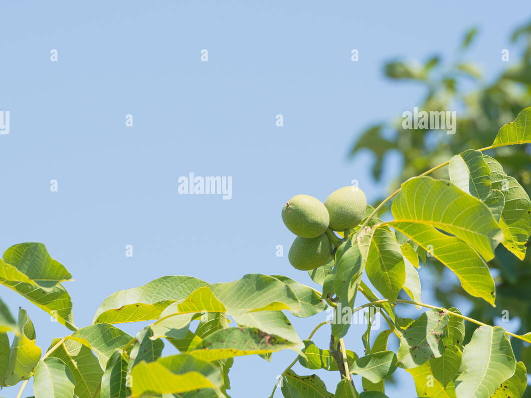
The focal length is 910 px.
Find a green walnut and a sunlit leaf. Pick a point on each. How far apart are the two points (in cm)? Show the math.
Green walnut: at (305, 216), depth ~ 91.7 cm
Sunlit leaf: at (447, 213), depth ~ 81.7 cm
Difference across the image ~ 11.6 cm
Depth difference = 91.7 - 81.7 = 10.0 cm
Straight-line distance = sqrt(difference across the image**2 + depth difference**2) = sqrt(11.6**2 + 10.0**2) = 15.3 cm
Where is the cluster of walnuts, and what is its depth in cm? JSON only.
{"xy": [318, 224], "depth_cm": 92.0}
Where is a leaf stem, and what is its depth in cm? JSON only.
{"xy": [421, 174], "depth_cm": 90.7}
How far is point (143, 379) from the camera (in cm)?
68.9
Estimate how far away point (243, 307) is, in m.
0.775
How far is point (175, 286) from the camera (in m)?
0.873
